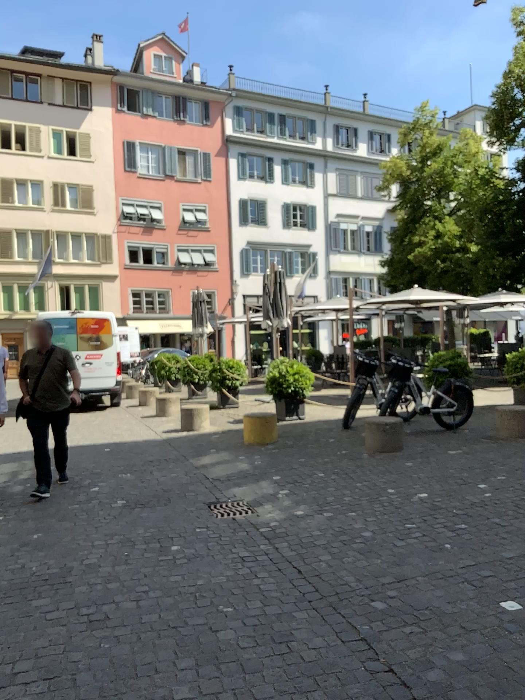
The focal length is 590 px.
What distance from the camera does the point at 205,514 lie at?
4984mm

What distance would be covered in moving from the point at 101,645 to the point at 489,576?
7.13ft

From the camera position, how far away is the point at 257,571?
369 centimetres

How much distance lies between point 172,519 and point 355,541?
1.56 meters

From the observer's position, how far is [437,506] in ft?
16.0

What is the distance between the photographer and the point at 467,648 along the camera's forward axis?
8.78 feet

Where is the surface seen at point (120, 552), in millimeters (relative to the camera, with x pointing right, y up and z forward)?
(-994, -1418, 4078)

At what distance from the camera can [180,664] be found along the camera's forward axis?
2.62 metres

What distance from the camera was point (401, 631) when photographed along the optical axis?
2859 mm

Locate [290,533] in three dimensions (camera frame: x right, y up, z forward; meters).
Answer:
(0.20, -1.40, 4.43)

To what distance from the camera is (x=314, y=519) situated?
474cm

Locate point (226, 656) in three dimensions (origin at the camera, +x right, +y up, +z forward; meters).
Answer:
(-0.17, -1.41, 2.68)

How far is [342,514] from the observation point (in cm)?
484

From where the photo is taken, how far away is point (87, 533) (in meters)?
4.52
